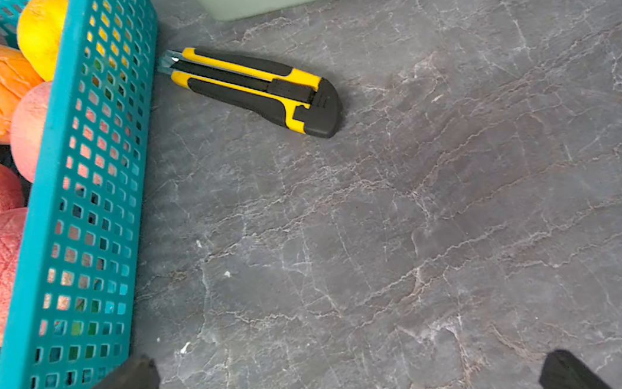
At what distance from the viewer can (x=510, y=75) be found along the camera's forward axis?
24.6 cm

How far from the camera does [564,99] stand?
23.2 centimetres

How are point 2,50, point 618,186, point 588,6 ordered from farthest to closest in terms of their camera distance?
1. point 2,50
2. point 588,6
3. point 618,186

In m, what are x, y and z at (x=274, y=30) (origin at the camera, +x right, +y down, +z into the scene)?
(-0.028, -0.122, 0.311)

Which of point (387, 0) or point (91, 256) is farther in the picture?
point (387, 0)

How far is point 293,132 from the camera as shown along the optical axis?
0.28 metres

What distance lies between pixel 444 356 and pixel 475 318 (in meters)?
0.03

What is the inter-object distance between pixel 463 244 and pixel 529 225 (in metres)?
0.04

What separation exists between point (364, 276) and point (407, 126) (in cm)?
9.6

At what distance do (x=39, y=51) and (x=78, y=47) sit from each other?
0.10m

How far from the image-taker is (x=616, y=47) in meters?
0.23

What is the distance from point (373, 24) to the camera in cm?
28.7

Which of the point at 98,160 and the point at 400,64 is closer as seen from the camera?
the point at 98,160

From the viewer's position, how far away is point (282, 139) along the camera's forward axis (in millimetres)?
282

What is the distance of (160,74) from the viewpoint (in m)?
0.33

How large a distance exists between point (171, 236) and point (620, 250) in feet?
0.91

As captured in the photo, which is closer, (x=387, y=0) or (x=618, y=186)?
(x=618, y=186)

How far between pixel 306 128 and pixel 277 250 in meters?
0.08

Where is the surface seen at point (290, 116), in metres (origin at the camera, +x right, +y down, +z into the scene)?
(-0.013, -0.050, 0.268)

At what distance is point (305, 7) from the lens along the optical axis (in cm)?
30.8

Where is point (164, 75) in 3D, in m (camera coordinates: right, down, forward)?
(-0.117, -0.091, 0.327)

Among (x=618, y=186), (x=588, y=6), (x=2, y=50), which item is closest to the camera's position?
(x=618, y=186)

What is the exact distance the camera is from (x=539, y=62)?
0.24 m
